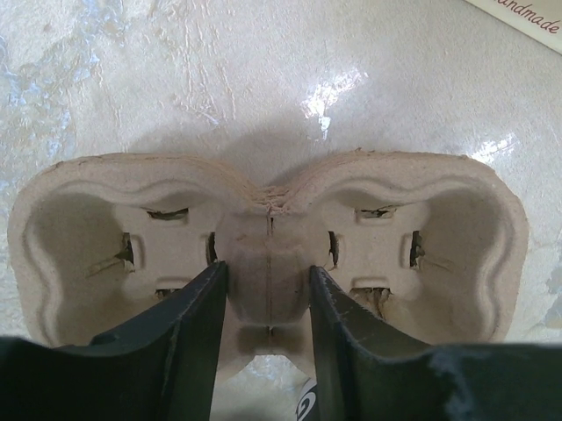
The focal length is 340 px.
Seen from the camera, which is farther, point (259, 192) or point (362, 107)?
point (362, 107)

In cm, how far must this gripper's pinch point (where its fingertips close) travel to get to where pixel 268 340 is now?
3.1

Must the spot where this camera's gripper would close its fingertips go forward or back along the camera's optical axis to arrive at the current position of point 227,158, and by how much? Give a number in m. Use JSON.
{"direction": "forward", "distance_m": 0.053}

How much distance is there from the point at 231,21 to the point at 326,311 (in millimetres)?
164

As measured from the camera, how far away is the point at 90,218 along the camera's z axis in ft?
0.52

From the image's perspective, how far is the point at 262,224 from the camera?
135mm

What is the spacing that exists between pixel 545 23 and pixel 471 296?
0.481 ft

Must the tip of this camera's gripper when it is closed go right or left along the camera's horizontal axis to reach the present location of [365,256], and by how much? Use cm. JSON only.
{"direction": "right", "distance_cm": 5.0}

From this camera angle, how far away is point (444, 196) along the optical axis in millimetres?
152

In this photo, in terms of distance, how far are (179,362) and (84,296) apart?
0.11m

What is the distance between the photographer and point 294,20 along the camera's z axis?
183 mm

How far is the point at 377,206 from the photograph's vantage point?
0.15m

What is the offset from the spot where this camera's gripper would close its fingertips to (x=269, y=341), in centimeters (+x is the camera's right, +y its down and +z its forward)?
(0.1, 3.2, 0.1)

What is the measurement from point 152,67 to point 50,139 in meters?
0.07

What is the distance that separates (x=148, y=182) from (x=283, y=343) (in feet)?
0.29

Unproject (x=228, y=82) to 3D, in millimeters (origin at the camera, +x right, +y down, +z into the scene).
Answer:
(-32, -73, 191)

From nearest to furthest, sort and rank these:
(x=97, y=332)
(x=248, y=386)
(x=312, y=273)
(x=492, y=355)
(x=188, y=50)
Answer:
(x=492, y=355), (x=312, y=273), (x=97, y=332), (x=188, y=50), (x=248, y=386)

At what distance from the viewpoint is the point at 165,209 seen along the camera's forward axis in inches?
6.21

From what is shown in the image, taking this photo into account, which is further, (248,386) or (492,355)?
(248,386)

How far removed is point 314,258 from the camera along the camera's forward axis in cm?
14.5

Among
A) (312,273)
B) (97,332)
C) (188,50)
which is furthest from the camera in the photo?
(188,50)

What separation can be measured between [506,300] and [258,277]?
0.11m

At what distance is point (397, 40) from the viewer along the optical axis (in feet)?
0.61

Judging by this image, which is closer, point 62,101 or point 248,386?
point 62,101

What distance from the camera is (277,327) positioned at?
0.491 ft

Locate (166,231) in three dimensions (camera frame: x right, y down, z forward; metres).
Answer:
(-0.062, 0.010, 0.175)

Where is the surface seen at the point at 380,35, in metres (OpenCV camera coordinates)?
(0.051, -0.097, 0.186)
